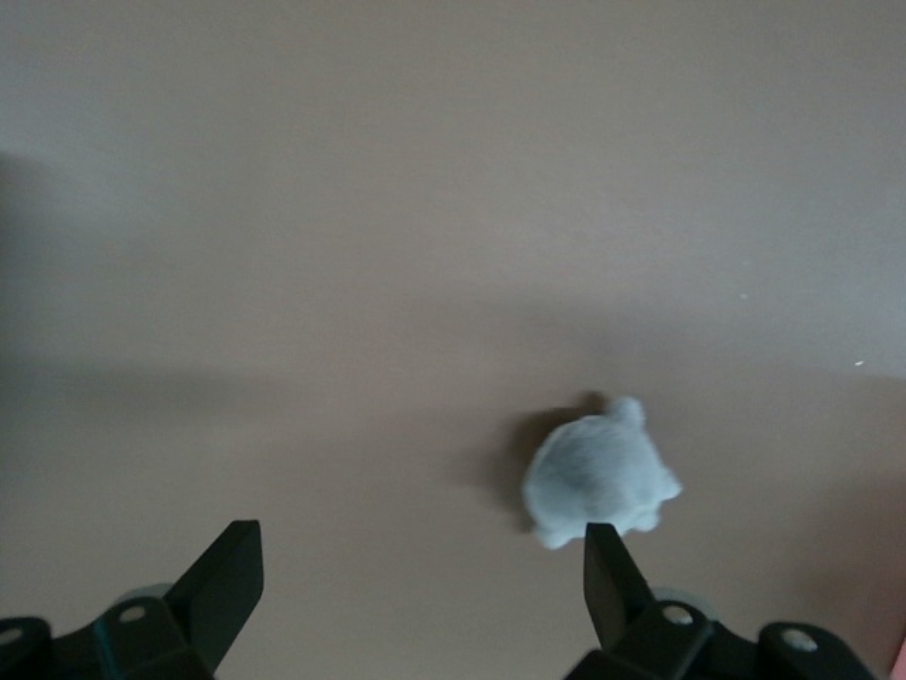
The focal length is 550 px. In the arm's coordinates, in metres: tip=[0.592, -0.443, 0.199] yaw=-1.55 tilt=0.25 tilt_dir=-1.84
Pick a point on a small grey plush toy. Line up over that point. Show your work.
Small grey plush toy: at (599, 471)
Going straight down, the gripper lands at: (367, 395)
Offset right in the image: about 0.135 m
Offset up in the image: about -0.045 m
Image right, in the arm's axes = (cos(yaw), sin(yaw)) = (cos(-1.55), sin(-1.55)) = (0.021, -1.000)
Image up, in the arm's axes = (-sin(yaw), cos(yaw)) = (1.000, 0.021)
Move = offset right * image right + offset up * image up = 0.135 * (0.021, -1.000) + (-0.045) * (1.000, 0.021) = (-0.042, -0.136) m
Goal = tip + move = (0.592, -0.443) + (-0.042, -0.136) = (0.550, -0.579) m
Length of the move = sqrt((-0.042)^2 + (-0.136)^2) = 0.142 m
Lined up already (within 0.02 m)? 0.142 >= 0.02, so no
